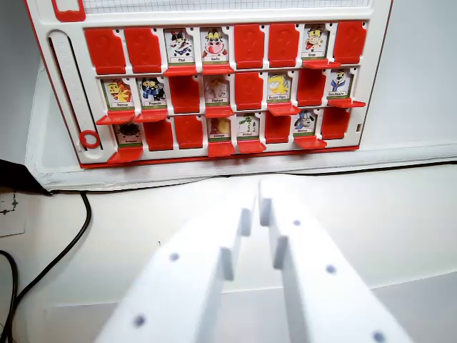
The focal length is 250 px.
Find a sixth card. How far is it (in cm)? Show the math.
Location: (282, 44)
Edges: (268, 45), (298, 45)
Apparent span = 298 − 268 = 30 px
Real span ≈ 2.7 cm
Depth = focal length × real span ÷ apparent span = 250 × 2.7 ÷ 30 = 22.5 cm
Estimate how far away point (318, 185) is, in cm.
29.6
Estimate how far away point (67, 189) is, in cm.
26.9
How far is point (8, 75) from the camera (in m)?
0.252
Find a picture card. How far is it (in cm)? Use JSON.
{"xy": [314, 42], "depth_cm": 23.8}
